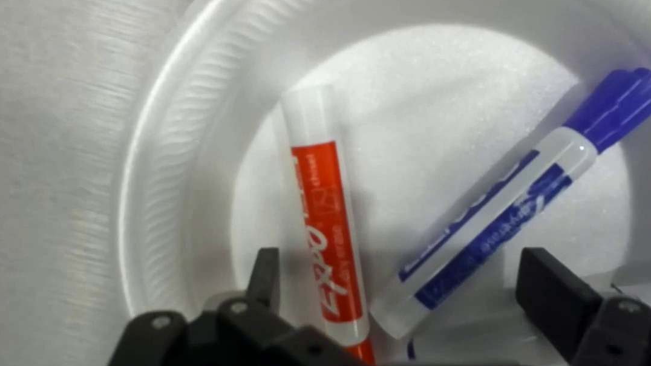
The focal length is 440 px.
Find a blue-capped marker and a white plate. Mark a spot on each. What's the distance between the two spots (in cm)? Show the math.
Blue-capped marker: at (502, 216), depth ≈ 14.8 cm
White plate: at (182, 156), depth ≈ 15.5 cm
Difference across the image ≈ 11.1 cm
Depth difference = 15.5 - 14.8 = 0.7 cm
Straight-line distance = √(difference across the image² + depth difference²) = √(11.1² + 0.7²) = 11.1 cm
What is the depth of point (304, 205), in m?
0.153
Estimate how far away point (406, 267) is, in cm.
16.3
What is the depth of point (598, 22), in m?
0.144
